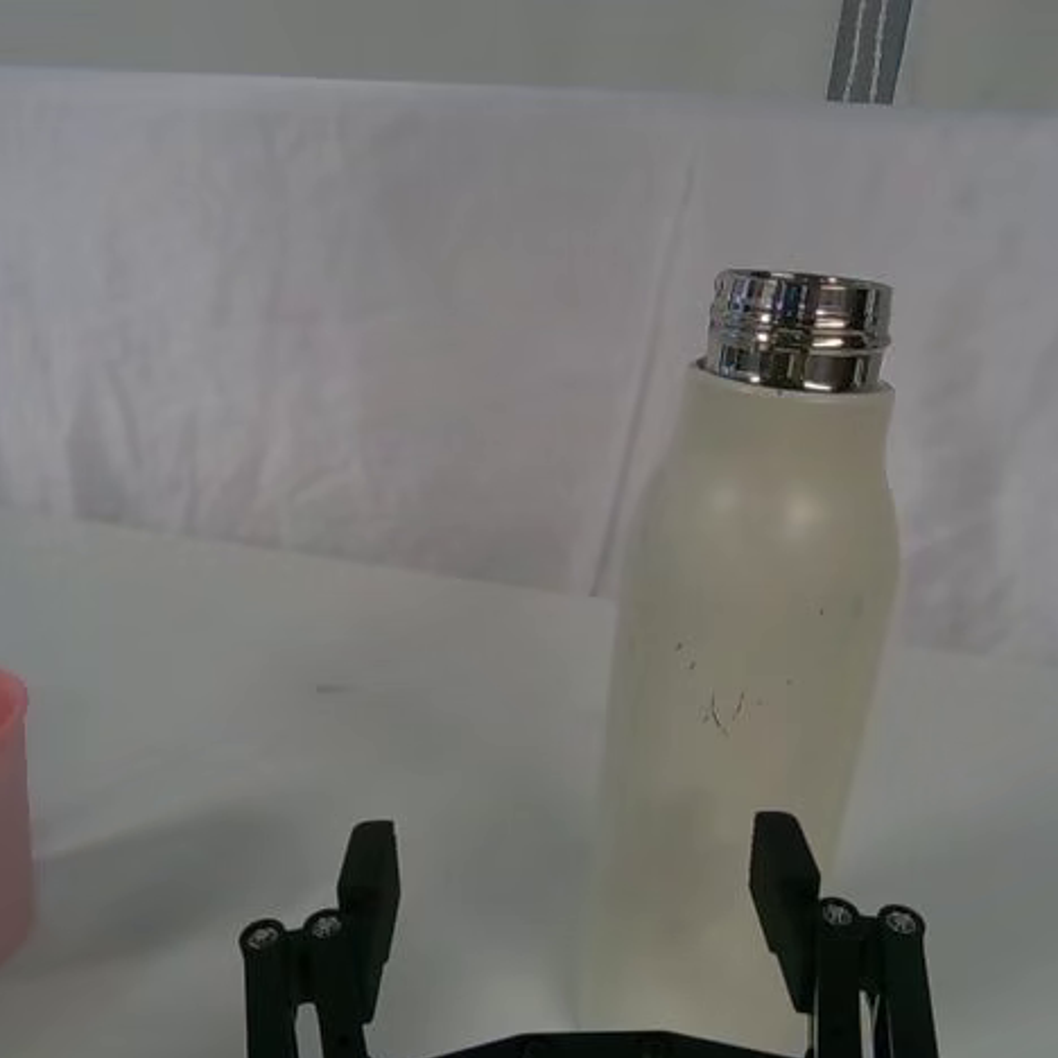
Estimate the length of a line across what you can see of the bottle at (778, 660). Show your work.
Actual size: about 6.4 cm
Edges: (619, 641), (875, 673)
Size in pixels = sqrt((875 - 619)^2 + (673 - 641)^2) = 258 px
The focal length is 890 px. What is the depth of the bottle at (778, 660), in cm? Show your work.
Distance from the camera = focal length * actual size / size in pixels = 890 * 6.4 / 258 = 22.1 cm
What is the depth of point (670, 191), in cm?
55.1
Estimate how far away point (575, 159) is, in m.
0.558
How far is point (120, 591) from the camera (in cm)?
54.9
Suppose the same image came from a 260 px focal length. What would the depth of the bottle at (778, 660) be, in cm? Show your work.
Distance from the camera = focal length * actual size / size in pixels = 260 * 6.4 / 258 = 6.4 cm
